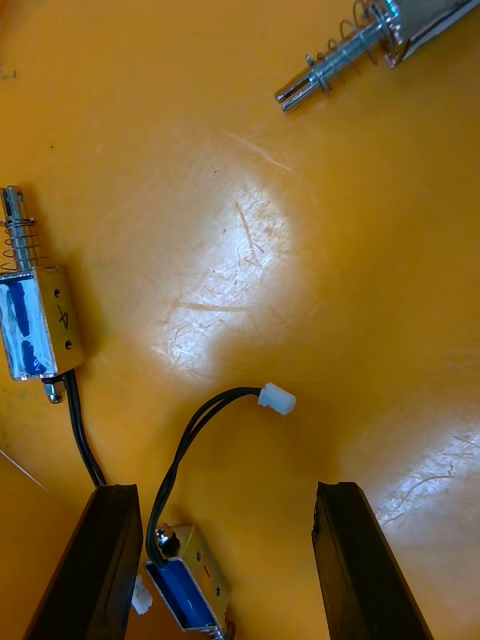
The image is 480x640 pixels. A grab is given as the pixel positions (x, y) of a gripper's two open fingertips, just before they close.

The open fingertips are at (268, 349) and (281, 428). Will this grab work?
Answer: Yes

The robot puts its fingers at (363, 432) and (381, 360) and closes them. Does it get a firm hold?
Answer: No

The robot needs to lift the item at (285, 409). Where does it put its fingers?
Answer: [[265, 431], [274, 341]]

